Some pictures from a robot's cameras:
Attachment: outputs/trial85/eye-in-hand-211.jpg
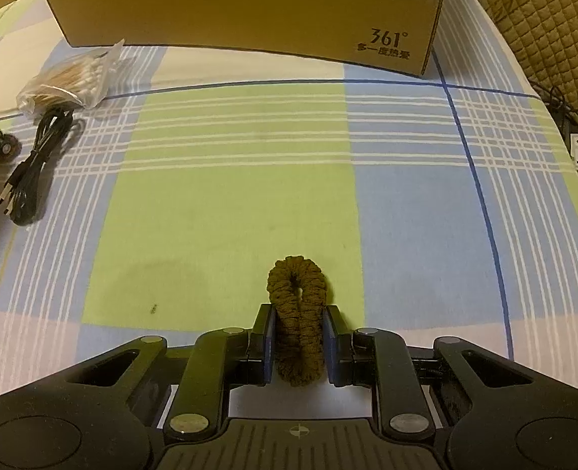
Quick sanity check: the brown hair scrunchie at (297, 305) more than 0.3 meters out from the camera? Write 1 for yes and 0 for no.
0
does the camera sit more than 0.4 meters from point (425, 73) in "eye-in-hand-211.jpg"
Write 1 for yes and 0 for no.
0
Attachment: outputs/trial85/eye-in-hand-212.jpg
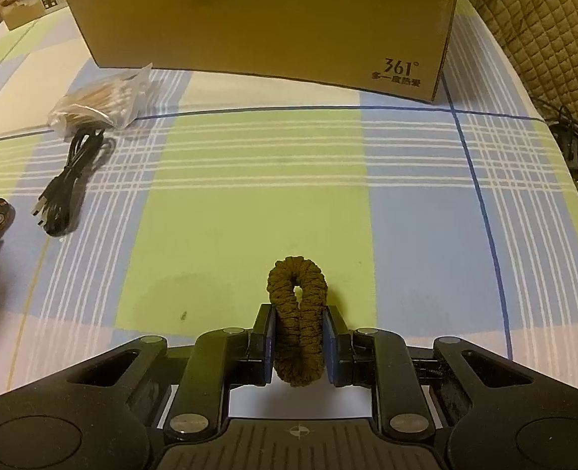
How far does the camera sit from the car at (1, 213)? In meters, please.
0.245 meters
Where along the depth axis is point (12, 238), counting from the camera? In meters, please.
0.239 meters
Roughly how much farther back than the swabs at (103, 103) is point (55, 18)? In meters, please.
0.163 meters
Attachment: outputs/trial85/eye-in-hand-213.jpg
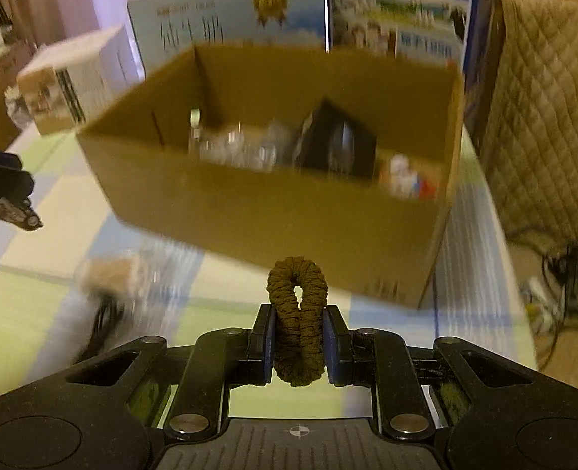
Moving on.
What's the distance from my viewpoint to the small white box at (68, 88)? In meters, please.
0.515 meters
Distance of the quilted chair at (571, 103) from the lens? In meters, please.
0.487 meters
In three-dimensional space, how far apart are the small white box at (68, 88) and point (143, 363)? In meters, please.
0.615 meters
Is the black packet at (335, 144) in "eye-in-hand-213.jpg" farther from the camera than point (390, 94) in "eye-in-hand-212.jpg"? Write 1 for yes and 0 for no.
1
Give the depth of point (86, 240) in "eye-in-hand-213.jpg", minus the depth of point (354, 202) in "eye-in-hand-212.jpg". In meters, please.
0.169 meters
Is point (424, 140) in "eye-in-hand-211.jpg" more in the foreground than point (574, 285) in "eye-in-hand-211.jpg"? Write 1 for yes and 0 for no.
0
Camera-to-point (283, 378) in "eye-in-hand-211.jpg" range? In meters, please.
0.146 meters
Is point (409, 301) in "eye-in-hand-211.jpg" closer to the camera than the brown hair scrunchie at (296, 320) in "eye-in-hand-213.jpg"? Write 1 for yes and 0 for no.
0
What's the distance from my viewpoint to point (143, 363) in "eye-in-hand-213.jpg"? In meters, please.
0.078 meters
